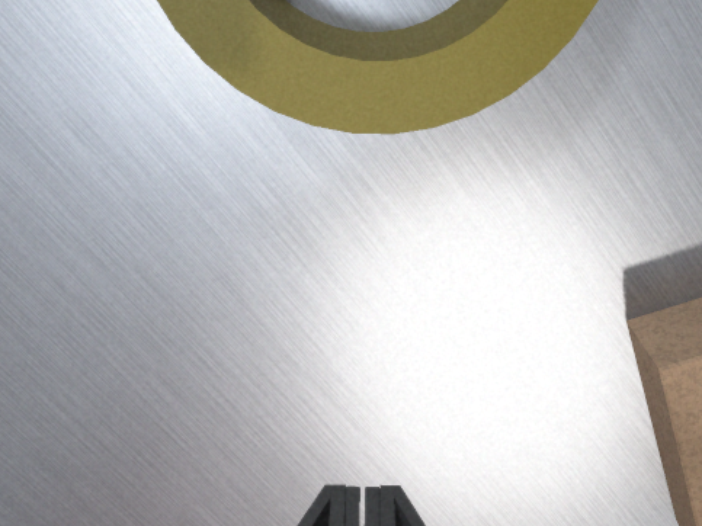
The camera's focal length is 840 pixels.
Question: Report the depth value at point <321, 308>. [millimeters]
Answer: 269 mm

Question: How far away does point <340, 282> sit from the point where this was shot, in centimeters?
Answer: 26.6 cm

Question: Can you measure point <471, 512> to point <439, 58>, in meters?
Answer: 0.178 m

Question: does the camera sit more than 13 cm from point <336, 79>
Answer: yes

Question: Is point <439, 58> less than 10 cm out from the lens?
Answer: no

